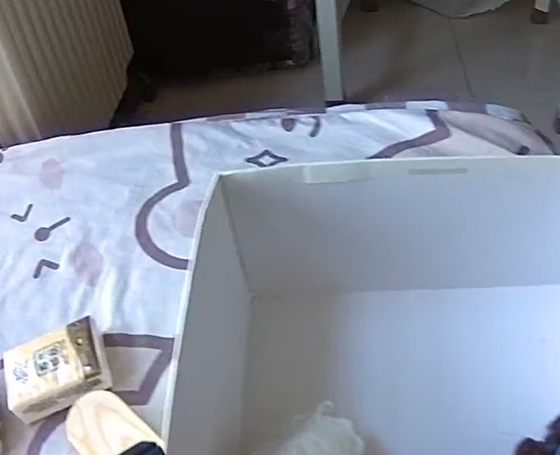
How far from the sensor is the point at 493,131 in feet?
1.70

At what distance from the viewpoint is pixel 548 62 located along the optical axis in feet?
2.97

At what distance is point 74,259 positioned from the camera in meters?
0.48

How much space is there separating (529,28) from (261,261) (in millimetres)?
847

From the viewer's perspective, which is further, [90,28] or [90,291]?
[90,28]

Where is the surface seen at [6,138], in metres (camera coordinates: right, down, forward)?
(-0.320, -0.109, 0.644)

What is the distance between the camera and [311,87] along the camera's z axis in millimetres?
902

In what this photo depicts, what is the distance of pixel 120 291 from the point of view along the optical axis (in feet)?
1.47

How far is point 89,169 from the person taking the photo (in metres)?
0.56

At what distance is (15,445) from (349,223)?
272 millimetres

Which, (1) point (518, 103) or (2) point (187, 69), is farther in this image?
(2) point (187, 69)

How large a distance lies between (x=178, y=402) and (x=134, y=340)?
0.579 feet

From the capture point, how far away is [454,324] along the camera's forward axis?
38.1 cm

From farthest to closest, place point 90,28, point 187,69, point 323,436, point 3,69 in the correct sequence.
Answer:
point 187,69
point 90,28
point 3,69
point 323,436

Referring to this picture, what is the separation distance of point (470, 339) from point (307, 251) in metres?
0.12

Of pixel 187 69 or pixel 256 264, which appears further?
pixel 187 69

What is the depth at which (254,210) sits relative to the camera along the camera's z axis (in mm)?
359

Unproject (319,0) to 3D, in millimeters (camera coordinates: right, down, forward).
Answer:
(43, -292, 728)

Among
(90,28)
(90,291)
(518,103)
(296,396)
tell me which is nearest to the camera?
(296,396)

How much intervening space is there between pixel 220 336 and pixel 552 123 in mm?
660

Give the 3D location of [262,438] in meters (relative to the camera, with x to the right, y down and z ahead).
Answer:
(-0.013, 0.126, 0.344)

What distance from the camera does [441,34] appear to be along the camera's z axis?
0.99 m

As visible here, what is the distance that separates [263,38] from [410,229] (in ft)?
2.06
